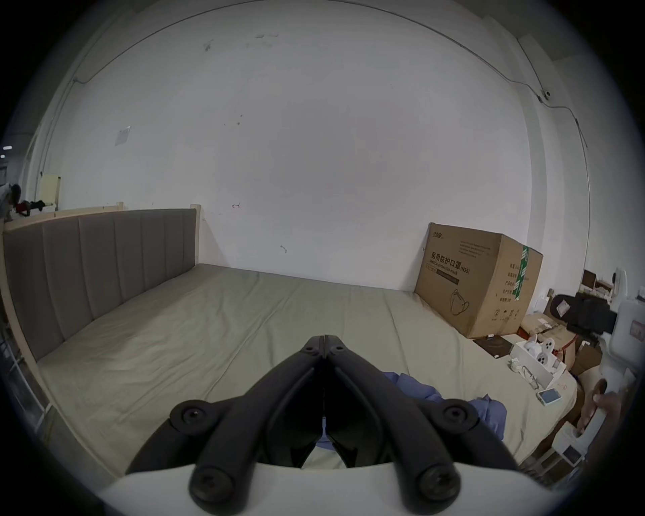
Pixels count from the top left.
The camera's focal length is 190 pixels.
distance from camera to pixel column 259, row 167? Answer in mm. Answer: 1027 millimetres
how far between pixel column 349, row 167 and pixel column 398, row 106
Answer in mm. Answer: 605 millimetres
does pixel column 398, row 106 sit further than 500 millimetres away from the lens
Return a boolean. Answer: true
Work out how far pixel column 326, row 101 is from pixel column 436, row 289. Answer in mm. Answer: 1354 millimetres
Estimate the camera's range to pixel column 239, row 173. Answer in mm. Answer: 1024 millimetres
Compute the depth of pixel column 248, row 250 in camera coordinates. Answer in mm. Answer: 1137 millimetres
